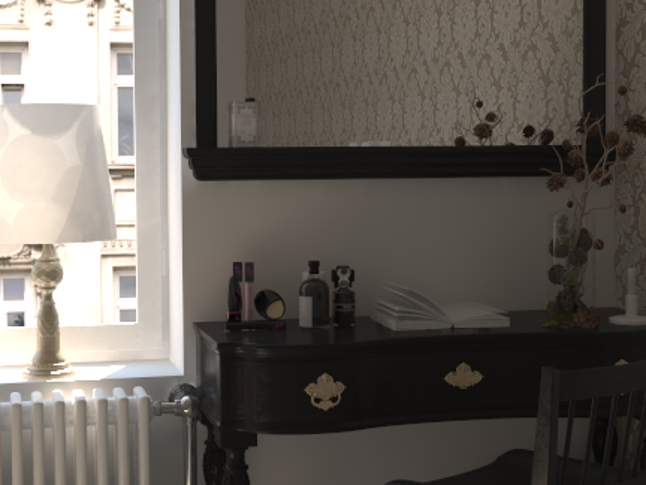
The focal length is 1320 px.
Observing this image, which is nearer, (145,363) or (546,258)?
(546,258)

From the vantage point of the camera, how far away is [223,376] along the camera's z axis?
285 cm

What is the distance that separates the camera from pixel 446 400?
116 inches

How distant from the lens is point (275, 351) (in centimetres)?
280

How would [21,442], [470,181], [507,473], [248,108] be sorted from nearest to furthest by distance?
[507,473], [21,442], [248,108], [470,181]

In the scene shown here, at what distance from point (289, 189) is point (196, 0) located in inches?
19.8

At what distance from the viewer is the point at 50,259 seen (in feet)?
10.3

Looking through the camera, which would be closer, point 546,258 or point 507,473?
point 507,473

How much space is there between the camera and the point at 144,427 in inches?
118

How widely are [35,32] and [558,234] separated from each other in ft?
4.54

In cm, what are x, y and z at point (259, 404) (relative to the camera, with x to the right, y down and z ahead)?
(-14, 35, 283)

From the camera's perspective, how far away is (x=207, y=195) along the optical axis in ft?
10.4

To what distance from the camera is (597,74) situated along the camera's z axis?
3377mm

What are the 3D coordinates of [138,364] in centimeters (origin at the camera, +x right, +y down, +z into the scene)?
(-47, 31, 334)

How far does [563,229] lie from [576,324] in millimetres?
225

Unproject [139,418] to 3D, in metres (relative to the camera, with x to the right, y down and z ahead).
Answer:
(-0.42, 0.40, 3.00)

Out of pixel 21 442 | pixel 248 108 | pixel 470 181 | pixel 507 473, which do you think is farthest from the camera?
pixel 470 181

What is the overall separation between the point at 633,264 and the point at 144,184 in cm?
125

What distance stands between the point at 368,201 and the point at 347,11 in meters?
0.47

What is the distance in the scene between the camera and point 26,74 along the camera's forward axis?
329cm

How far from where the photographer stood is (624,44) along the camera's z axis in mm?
3353

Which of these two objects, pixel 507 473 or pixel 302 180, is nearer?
pixel 507 473

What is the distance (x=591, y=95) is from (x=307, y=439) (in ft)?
3.71
